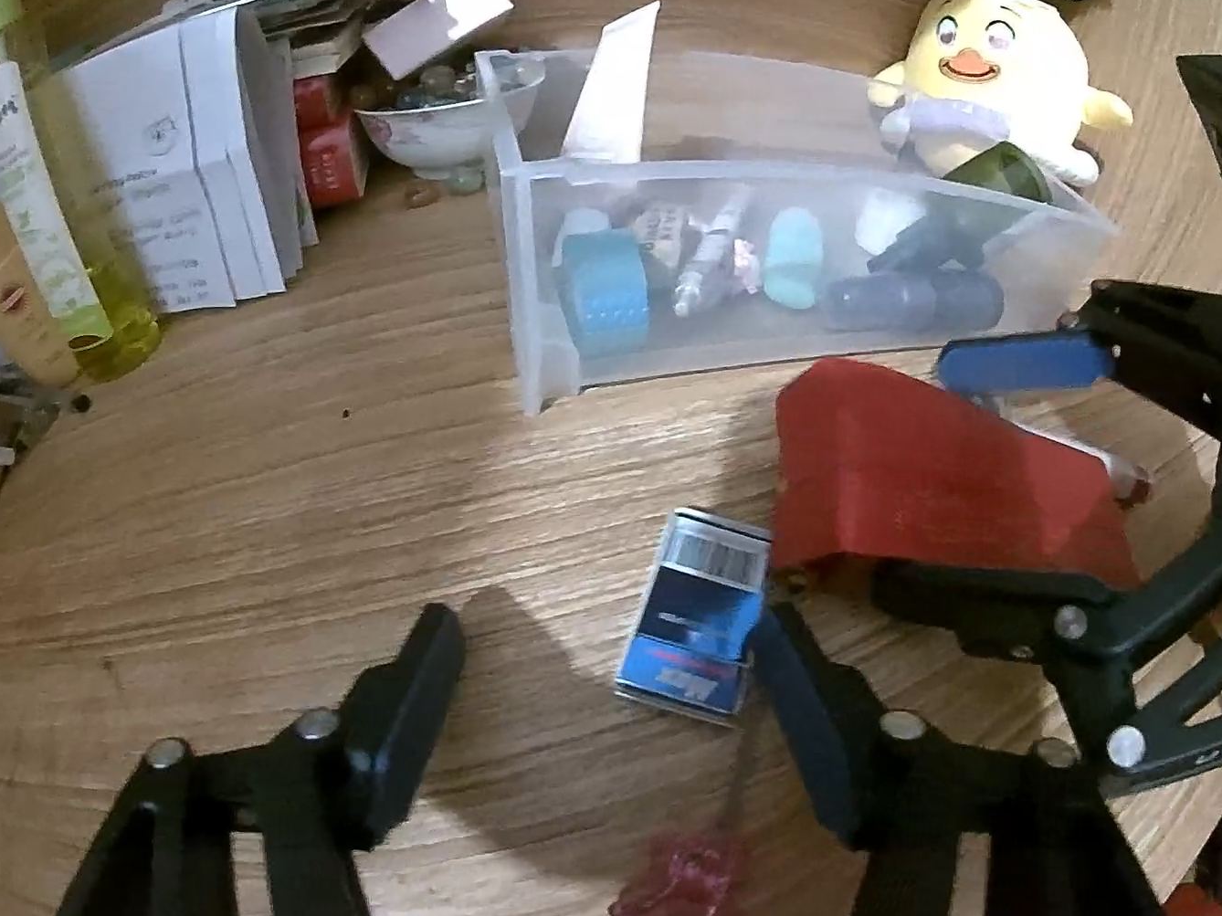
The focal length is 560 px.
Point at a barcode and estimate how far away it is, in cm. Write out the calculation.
Pixel: (716, 556)
Opposite edges: (671, 545), (761, 574)
Size in pixels = √((761 − 671)² + (574 − 545)²) = 95 px
Real size ≈ 2.3 cm
Depth = focal length × real size ÷ size in pixels = 560 × 2.3 ÷ 95 = 13.6 cm
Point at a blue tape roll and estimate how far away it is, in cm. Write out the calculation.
Pixel: (605, 296)
Opposite edges: (560, 301), (649, 283)
Size in pixels = √((649 − 560)² + (301 − 283)²) = 91 px
Real size ≈ 2.4 cm
Depth = focal length × real size ÷ size in pixels = 560 × 2.4 ÷ 91 = 14.8 cm
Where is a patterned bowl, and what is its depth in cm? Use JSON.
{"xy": [445, 122], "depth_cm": 22.4}
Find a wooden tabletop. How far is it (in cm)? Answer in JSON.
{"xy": [244, 520], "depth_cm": 14.2}
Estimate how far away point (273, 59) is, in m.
0.15
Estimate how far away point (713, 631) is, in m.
0.12
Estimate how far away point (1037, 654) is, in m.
0.08
